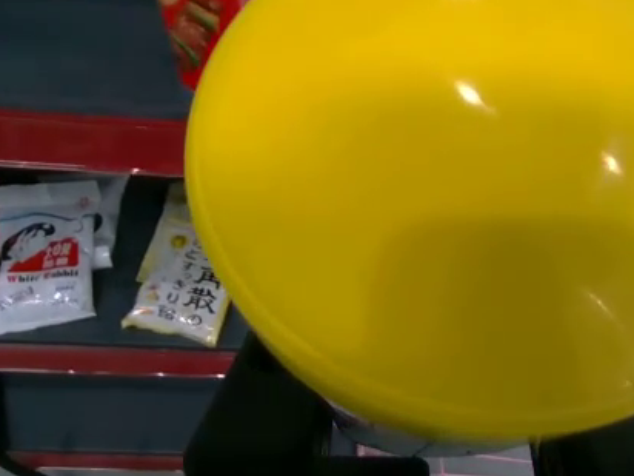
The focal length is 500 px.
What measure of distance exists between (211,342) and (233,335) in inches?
1.20

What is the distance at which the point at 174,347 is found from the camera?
705mm

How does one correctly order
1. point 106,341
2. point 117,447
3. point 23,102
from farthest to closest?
point 117,447, point 106,341, point 23,102

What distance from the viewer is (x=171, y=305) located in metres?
0.716

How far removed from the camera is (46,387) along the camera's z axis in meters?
1.070

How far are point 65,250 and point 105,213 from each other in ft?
0.279

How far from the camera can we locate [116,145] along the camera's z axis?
0.370 metres

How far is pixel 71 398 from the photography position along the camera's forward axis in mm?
1057

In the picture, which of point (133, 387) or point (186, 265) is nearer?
point (186, 265)

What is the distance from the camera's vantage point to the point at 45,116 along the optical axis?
363 mm

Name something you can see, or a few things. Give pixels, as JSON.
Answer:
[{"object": "yellow lid", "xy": [480, 193]}]

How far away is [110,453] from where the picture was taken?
1003 mm

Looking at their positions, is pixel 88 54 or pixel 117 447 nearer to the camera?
pixel 88 54

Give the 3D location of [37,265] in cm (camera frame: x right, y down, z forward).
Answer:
(-37.9, 3.8, 73.9)

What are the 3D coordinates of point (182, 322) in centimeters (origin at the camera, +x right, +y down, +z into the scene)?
(-17.9, 11.5, 70.6)

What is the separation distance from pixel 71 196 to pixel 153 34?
44.1 cm

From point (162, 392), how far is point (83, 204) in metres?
0.453

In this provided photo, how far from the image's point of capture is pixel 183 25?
0.329 meters
